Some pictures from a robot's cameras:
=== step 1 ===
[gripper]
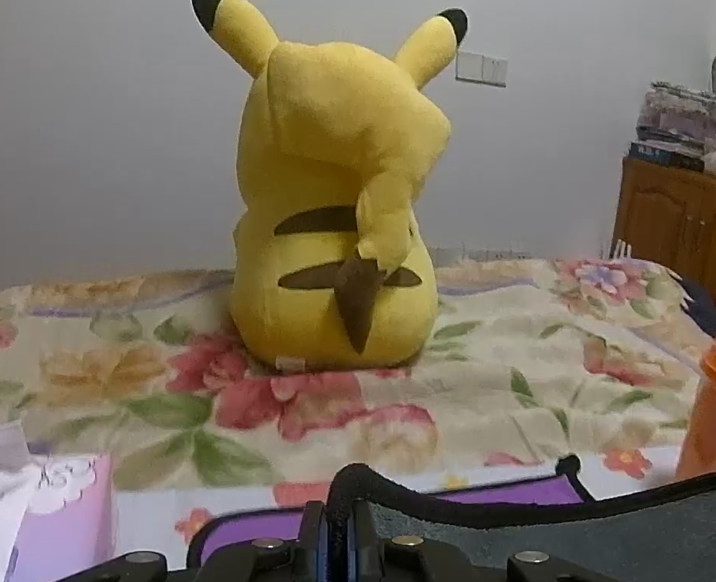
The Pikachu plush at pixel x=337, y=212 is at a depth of 0.587 metres.
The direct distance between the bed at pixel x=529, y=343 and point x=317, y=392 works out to 0.318 metres.
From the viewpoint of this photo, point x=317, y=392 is 0.555 metres away.
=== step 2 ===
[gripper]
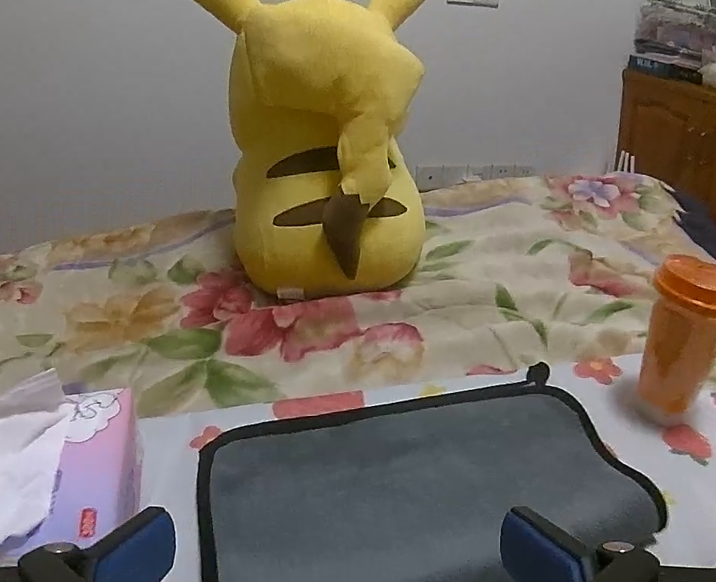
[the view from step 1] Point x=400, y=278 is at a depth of 0.607 metres.
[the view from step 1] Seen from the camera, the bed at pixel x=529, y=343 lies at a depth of 0.727 metres.
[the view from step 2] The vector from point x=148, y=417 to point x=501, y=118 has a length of 1.577 metres.
